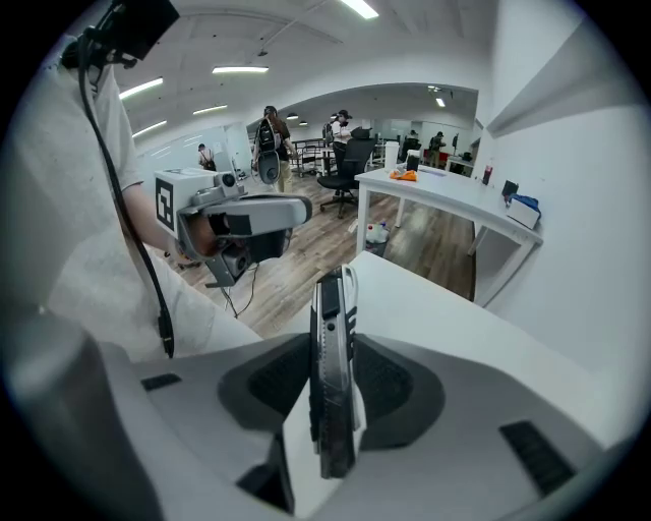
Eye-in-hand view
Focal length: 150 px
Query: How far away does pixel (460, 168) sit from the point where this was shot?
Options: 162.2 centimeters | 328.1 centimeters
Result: 328.1 centimeters
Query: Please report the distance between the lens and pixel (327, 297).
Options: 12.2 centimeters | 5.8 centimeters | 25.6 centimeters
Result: 12.2 centimeters
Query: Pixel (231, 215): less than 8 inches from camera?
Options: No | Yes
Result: Yes
